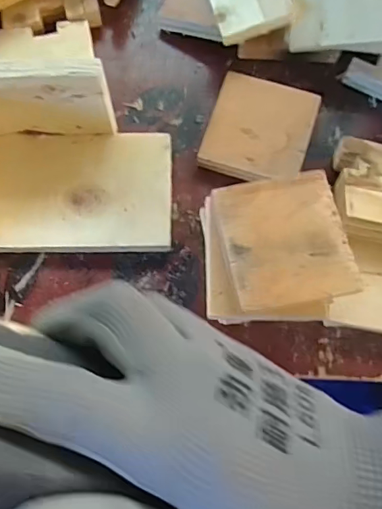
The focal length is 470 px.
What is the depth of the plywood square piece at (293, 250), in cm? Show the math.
Edge pixels: (263, 180), (304, 306)
Actual size ≈ 9.1 cm
Size in pixels = √((304 - 263)² + (306 - 180)²) = 133 px
Depth = focal length · actual size / size in pixels = 470 · 9.1 / 133 = 32.2 cm
